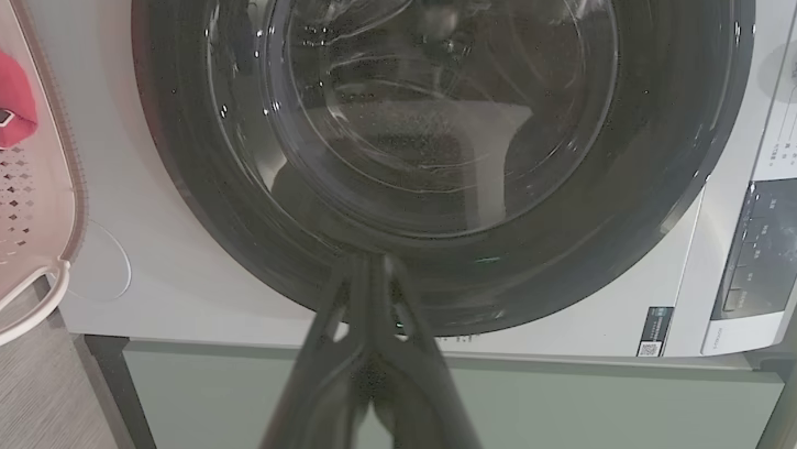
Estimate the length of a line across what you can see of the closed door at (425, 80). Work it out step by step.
True size ≈ 48.9 cm
Opposite edges: (139, 80), (745, 80)
Size in the image = 745 - 139 = 606 px
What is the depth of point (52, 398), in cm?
69.2
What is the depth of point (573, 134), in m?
0.478
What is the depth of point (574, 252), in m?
0.503
